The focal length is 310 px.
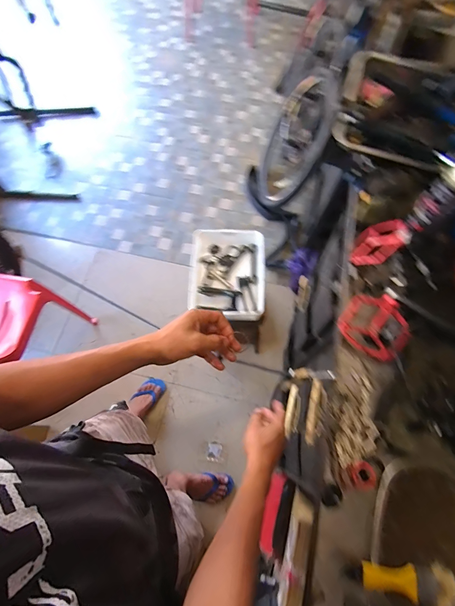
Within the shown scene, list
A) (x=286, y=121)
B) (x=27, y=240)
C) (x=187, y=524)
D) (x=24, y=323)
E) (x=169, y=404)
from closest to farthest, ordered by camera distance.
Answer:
(x=187, y=524) → (x=24, y=323) → (x=169, y=404) → (x=27, y=240) → (x=286, y=121)

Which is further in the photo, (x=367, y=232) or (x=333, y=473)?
(x=367, y=232)

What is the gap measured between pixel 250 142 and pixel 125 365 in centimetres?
194.0

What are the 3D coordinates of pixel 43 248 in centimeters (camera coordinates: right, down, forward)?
(-100.4, -30.0, 169.9)

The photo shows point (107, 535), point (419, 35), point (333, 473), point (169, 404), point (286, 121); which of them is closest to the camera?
point (107, 535)

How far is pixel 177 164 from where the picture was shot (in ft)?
6.344

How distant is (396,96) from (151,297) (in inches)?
52.39

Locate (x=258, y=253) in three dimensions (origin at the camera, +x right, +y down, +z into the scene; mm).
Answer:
(117, -187, 1172)

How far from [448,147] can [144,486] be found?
0.905 m

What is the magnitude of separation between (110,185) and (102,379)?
1682 millimetres

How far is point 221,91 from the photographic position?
7.288ft

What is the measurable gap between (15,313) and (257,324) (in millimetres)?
904

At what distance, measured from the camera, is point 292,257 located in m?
1.567

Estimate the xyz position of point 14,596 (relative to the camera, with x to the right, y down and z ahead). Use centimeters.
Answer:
(-13.5, 18.7, 19.7)

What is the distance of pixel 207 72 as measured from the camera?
222.9 cm

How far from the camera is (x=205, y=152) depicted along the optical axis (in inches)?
76.64

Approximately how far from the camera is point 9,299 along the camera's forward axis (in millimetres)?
1132

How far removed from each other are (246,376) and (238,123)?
1.632 meters

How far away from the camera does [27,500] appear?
0.794ft

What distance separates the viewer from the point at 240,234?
3.875 feet

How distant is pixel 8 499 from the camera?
8.99 inches

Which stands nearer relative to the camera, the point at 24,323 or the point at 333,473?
the point at 333,473

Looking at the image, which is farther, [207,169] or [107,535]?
[207,169]
